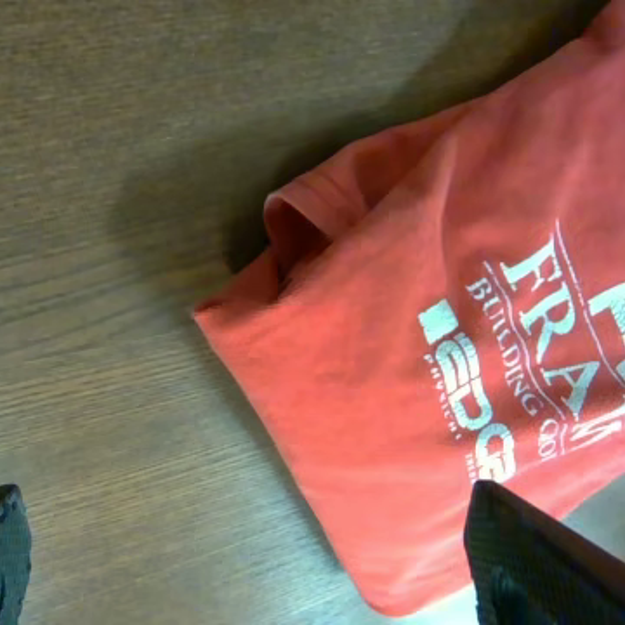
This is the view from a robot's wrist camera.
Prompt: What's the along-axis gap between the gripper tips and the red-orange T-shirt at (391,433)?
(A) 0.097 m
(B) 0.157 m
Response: (A) 0.097 m

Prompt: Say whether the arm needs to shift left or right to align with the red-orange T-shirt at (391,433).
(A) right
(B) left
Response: (A) right

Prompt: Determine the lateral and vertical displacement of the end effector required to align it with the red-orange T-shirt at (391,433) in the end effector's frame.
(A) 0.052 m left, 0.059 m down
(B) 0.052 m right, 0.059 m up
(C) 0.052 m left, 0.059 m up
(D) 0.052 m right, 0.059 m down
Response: (D) 0.052 m right, 0.059 m down

